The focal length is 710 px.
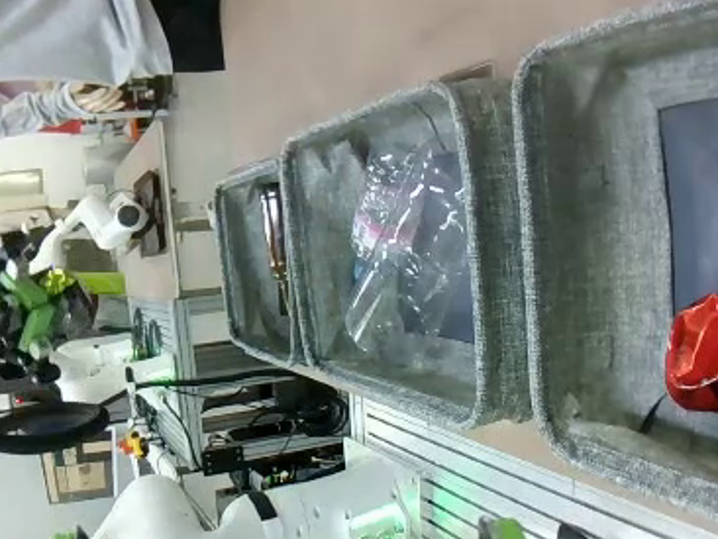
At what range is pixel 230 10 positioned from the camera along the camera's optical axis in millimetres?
1048

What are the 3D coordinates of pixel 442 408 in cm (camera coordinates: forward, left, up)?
(48.1, -5.9, -9.5)

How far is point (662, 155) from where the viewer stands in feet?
1.229

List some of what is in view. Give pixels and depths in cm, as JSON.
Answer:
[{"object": "Can basket", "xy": [581, 224], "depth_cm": 40.0}]

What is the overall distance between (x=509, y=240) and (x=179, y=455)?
2068 mm

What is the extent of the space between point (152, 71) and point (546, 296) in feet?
2.929

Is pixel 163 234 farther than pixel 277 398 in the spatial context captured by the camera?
No

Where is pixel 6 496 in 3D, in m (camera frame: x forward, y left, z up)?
(4.019, 2.267, -1.448)

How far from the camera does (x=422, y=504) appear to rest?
0.943m

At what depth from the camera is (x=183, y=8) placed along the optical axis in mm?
1068

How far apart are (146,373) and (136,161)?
81.5 cm

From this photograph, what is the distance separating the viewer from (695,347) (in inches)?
12.52

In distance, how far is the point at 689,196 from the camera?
36.3cm

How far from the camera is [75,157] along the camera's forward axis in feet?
17.013

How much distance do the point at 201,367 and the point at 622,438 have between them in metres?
2.009

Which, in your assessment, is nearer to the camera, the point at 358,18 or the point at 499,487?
the point at 358,18

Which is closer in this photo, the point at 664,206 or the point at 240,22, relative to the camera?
the point at 664,206

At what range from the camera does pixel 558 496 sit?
69.2 centimetres
